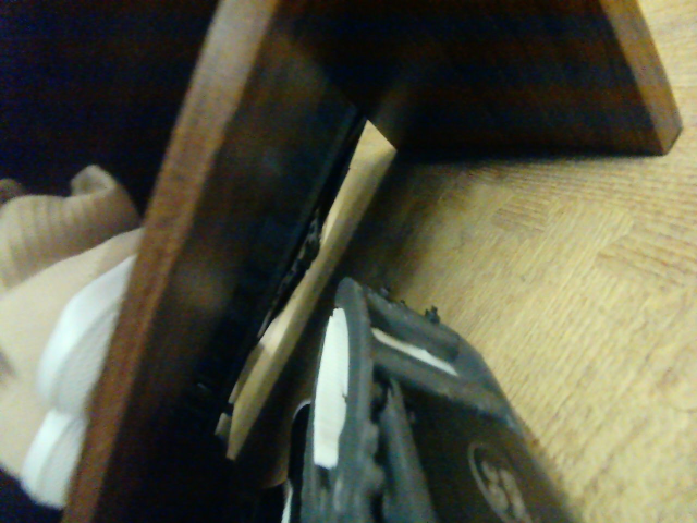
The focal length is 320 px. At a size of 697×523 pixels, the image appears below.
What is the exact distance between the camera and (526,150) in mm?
152

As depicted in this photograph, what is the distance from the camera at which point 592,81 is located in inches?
3.67
